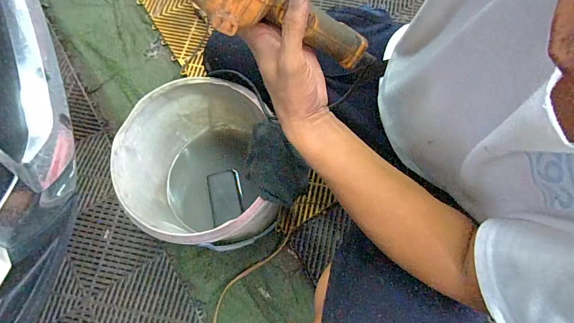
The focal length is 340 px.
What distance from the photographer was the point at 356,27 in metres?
0.591

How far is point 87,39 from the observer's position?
105.4cm

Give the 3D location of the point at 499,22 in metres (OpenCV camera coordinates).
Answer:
(0.158, -0.103, 0.254)

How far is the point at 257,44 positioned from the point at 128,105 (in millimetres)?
774

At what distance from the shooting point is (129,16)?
42.72 inches

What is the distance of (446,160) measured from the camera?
397 millimetres

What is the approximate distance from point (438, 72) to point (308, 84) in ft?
0.425

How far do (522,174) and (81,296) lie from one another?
0.890 meters

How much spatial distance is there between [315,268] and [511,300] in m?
0.547

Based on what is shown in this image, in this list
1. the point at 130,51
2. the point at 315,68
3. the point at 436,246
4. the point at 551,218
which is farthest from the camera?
the point at 130,51

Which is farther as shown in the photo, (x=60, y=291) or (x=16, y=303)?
(x=60, y=291)

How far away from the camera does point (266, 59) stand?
1.103 ft

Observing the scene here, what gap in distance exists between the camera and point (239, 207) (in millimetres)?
730

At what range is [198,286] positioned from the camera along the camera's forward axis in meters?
0.803

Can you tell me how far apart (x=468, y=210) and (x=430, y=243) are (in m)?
0.107

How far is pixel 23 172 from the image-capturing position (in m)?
0.371

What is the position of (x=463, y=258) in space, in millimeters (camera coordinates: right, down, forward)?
(171, 94, 332)

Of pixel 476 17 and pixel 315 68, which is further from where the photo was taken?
pixel 315 68

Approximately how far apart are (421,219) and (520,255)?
8.8 centimetres

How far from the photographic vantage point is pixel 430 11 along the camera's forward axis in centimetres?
37.4

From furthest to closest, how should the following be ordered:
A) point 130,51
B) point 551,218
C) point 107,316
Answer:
1. point 130,51
2. point 107,316
3. point 551,218

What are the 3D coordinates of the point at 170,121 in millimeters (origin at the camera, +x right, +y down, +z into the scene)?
(-244, -83, 716)
